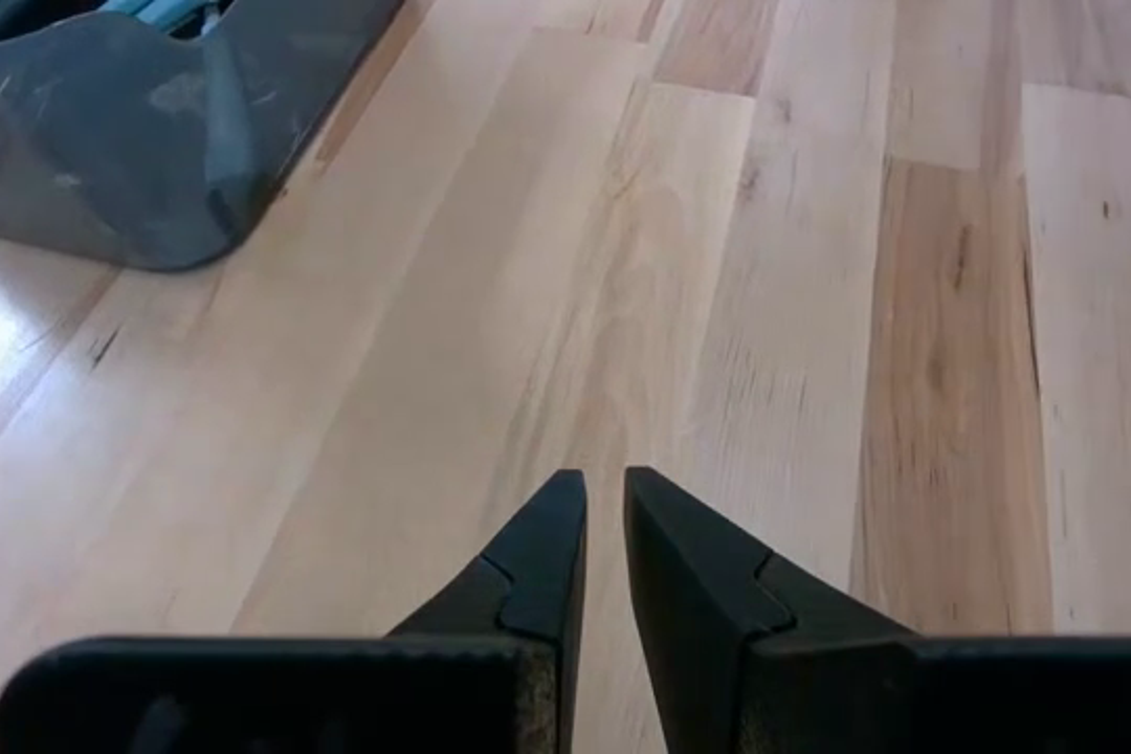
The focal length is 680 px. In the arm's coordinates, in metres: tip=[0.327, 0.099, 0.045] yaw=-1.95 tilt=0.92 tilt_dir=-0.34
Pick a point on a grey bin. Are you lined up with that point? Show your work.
Grey bin: at (118, 156)
Spot straight below the gripper: (606, 595)
Offset right in the picture ≈ -0.118 m
Offset up in the picture ≈ 0.096 m
Picture right, in the arm's axes = (cos(yaw), sin(yaw)) = (cos(-1.95), sin(-1.95)) = (-0.370, -0.929)
Picture up, in the arm's axes = (-sin(yaw), cos(yaw)) = (0.929, -0.370)
Move = offset right · picture right + offset up · picture up = -0.118 · (-0.370, -0.929) + 0.096 · (0.929, -0.370) = (0.133, 0.074) m
New position = tip + move = (0.327, 0.099) + (0.133, 0.074) = (0.460, 0.173) m
Length of the move = √(0.133² + 0.074²) = 0.152 m
Lined up (within 0.02 m)? 0.152 ≥ 0.02, so no
